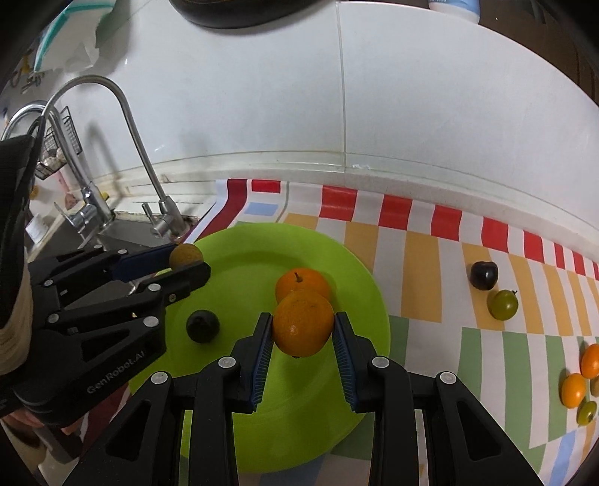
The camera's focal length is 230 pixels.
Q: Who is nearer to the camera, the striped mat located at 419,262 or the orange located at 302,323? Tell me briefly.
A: Looks like the orange.
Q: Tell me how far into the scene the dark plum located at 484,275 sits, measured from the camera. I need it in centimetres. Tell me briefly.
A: Around 16.5 centimeters.
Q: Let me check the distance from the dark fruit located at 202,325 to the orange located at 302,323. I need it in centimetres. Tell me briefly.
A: Close to 9.7 centimeters.
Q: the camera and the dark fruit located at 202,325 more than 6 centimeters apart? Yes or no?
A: Yes.
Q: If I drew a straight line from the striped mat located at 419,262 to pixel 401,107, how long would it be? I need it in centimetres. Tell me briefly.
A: Around 16.3 centimeters, point to point.
